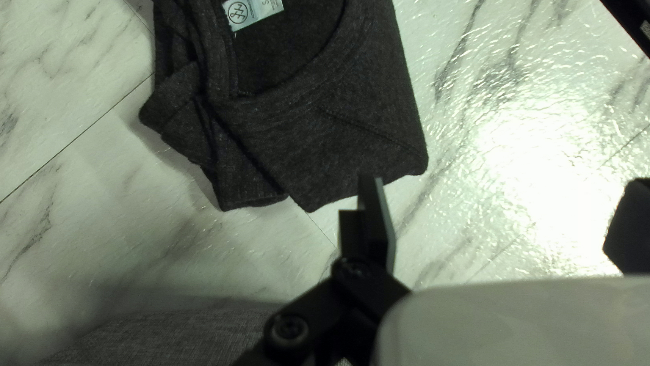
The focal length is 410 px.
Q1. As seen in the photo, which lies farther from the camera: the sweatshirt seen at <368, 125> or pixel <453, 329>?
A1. the sweatshirt seen at <368, 125>

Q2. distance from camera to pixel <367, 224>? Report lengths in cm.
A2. 11.9 cm

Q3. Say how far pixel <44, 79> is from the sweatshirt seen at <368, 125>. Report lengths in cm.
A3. 27.7 cm

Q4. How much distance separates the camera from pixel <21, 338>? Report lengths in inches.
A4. 13.4 in

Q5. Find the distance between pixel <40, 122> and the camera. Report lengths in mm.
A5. 347 mm

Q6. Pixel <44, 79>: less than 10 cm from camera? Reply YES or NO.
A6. NO

